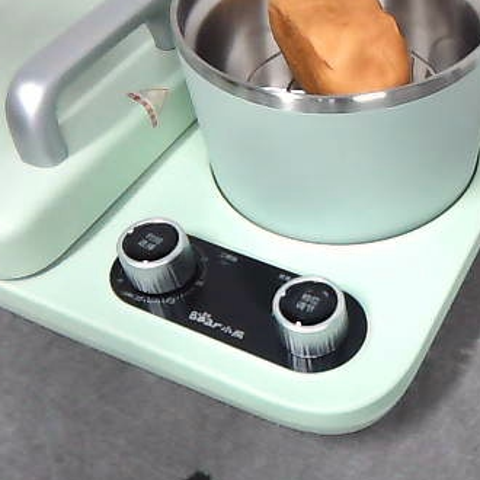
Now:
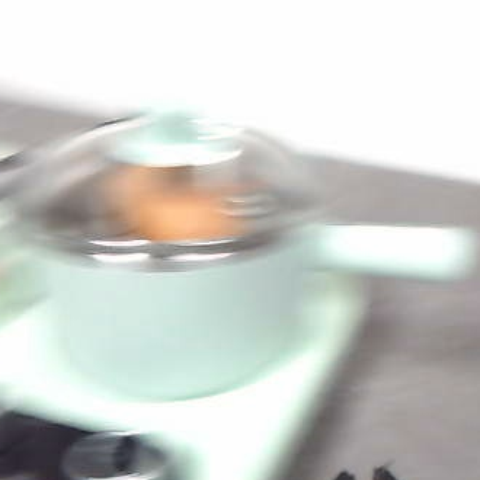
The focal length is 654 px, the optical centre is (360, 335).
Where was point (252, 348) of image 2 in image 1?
[419, 192]
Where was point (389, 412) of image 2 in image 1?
out of view
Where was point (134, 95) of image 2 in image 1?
out of view
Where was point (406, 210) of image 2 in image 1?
out of view
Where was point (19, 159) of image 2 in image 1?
out of view
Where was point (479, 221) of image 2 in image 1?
out of view
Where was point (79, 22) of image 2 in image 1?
out of view
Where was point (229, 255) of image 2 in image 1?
[405, 94]
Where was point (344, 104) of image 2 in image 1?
out of view
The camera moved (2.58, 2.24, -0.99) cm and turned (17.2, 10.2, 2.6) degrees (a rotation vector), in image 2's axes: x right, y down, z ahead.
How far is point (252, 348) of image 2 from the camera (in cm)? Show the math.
Match in image 1: (419, 192)
Lens distortion: small
Without the rotation = (419, 192) rotated by (-17.2, -10.2, -2.6) degrees = (299, 391)
Disparity in x = 299 − 252 = 47 px
Pixels from centre = 299 − 360 = -61 px
Depth = (focal length × move right − pixels from centre × move ahead) ÷ disparity = (654 × 2.58 − (-61) × (-0.99)) ÷ 47 = (1687.32 − 60.39) ÷ 47 = 1626.93 ÷ 47 = 34.6 cm
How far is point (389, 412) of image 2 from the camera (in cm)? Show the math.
Match in image 1: out of view, so can't triangulate
Depth ≈ 42.2 cm
